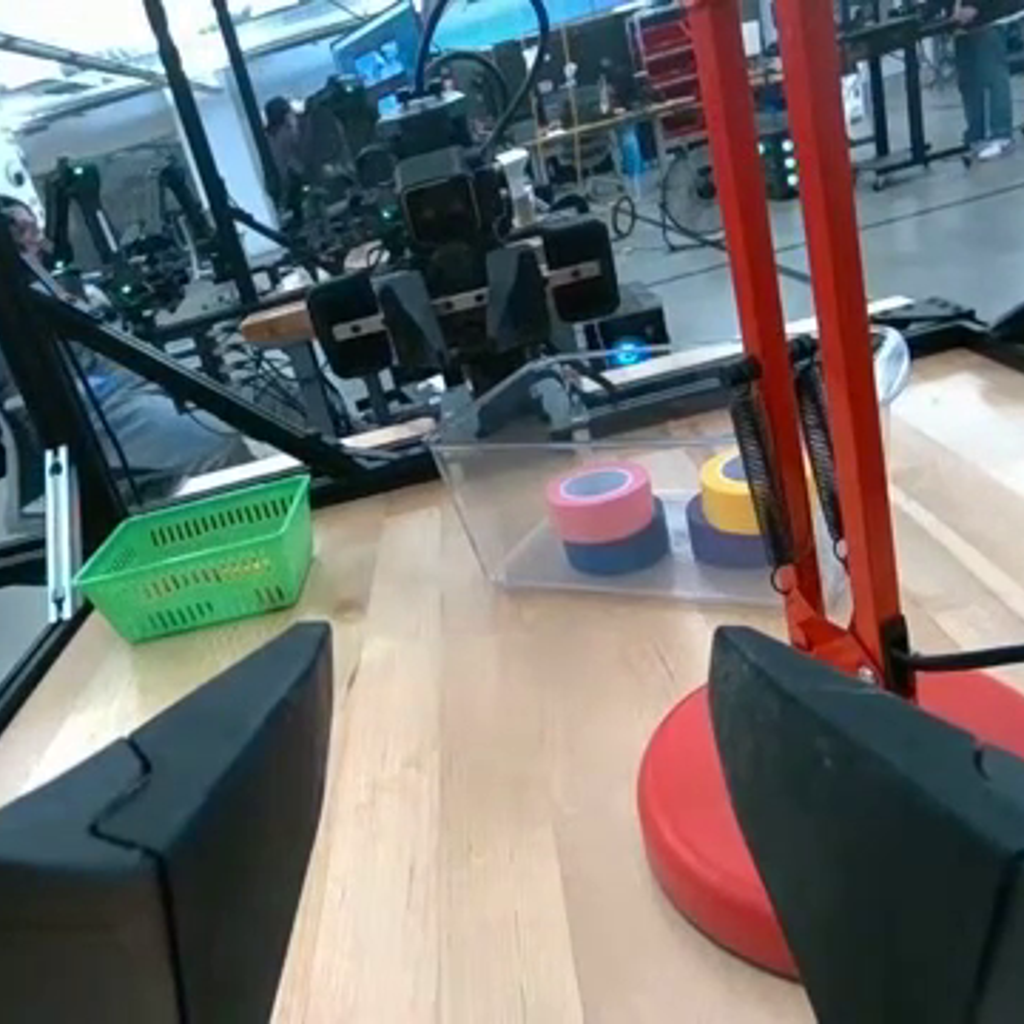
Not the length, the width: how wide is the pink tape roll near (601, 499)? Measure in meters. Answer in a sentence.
The real width of the pink tape roll near (601, 499) is roughly 0.057 meters.
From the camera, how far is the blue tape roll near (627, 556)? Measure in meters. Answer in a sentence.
The z-distance from the camera to the blue tape roll near (627, 556) is 0.495 meters.
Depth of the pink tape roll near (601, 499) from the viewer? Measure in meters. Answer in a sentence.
Along the camera's viewing axis, the pink tape roll near (601, 499) is 0.483 meters out.
